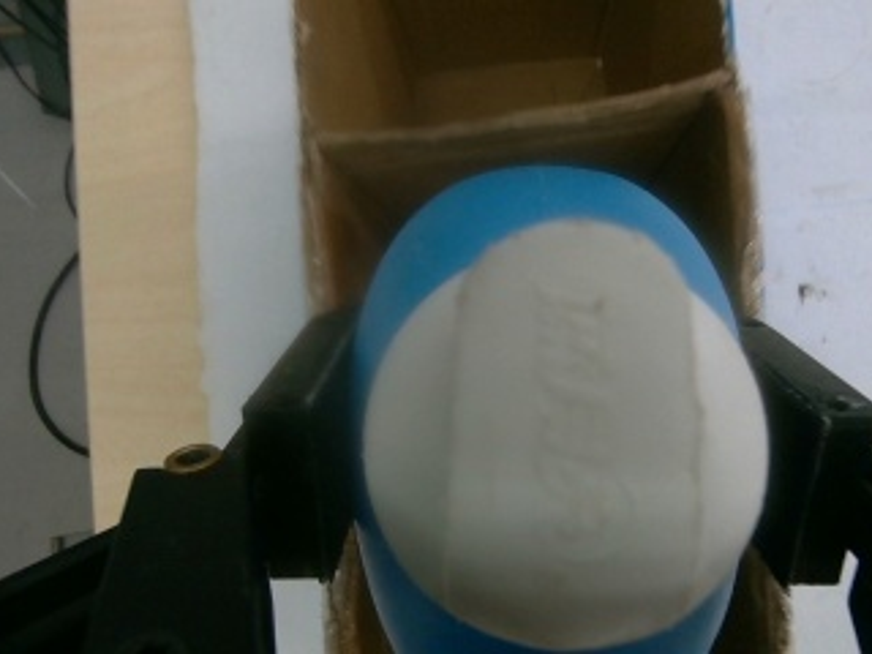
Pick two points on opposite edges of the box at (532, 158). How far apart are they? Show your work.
True size ≈ 9.7 cm
Edge pixels: (306, 158), (748, 158)
Apparent size = 748 − 306 = 442 px
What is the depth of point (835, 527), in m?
0.078
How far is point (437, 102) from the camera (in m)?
0.296
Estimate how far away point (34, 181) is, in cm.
103.2
